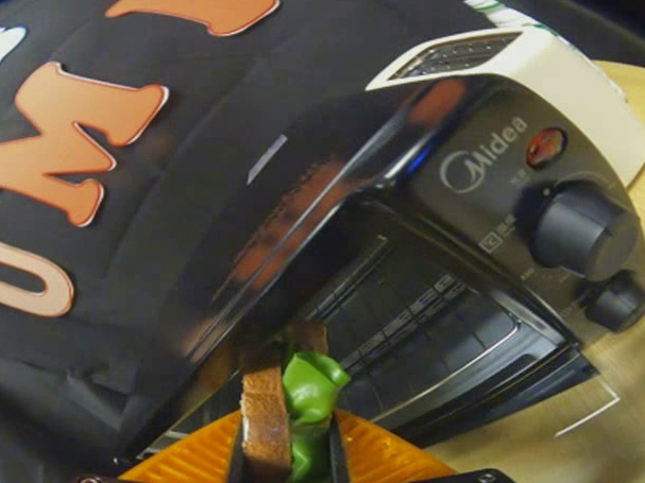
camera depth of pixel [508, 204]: 8.6 centimeters.
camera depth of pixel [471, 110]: 7.3 centimeters.
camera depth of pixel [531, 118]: 7.4 centimeters.
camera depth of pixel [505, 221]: 8.9 centimeters.
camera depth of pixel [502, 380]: 17.2 centimeters.
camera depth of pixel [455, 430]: 18.6 centimeters.
